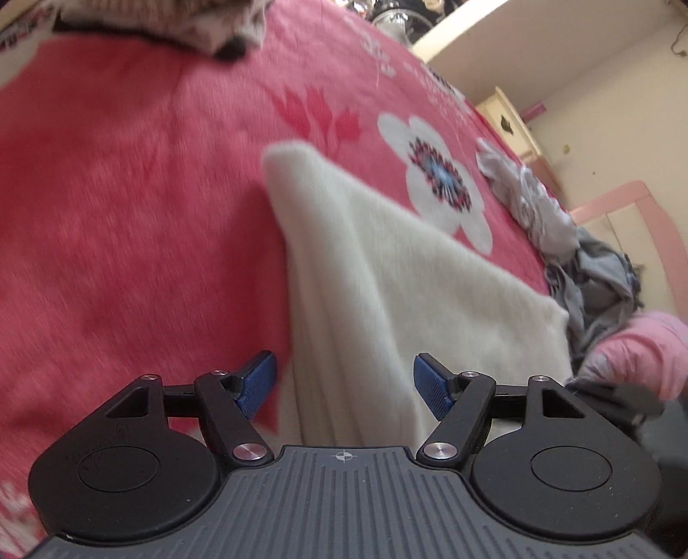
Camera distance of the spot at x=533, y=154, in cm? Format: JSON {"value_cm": 117.1}
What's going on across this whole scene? A robot-style gripper is positioned above a rumpled white cloth spread on a pink-red fabric decorated with flowers. More folded or bunched fabrics, in white, grey and pink, lie around the edges. Pale walls and some cream and pink furniture can be seen in the background at the upper right.
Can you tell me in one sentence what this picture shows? A black two-fingered gripper with blue tips hovers over a piece of white cloth lying on a pink-red floral surface.
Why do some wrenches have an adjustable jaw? An adjustable jaw lets one wrench fit nuts and bolts of many different sizes.
